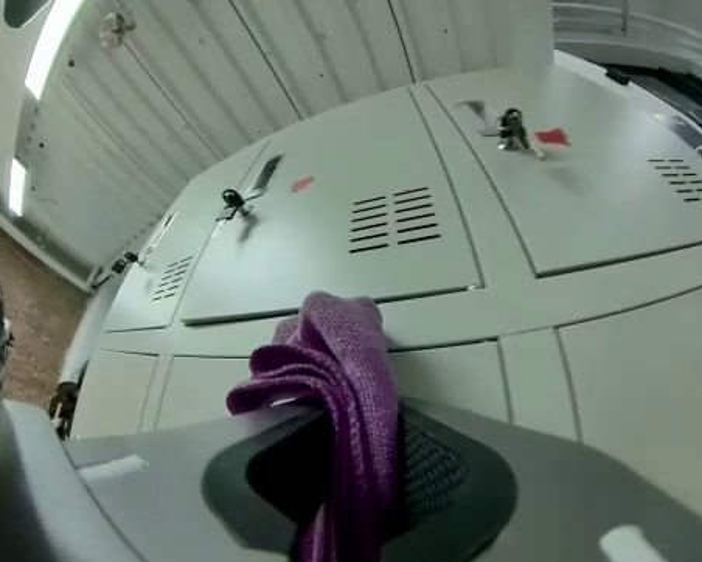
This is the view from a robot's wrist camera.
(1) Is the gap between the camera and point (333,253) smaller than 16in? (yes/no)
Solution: yes
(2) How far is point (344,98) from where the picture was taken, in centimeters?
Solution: approx. 126cm
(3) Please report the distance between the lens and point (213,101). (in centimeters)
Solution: approx. 123cm
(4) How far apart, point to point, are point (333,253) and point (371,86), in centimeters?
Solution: approx. 155cm
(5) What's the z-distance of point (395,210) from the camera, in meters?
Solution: approx. 0.18m
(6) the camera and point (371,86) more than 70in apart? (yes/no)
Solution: no
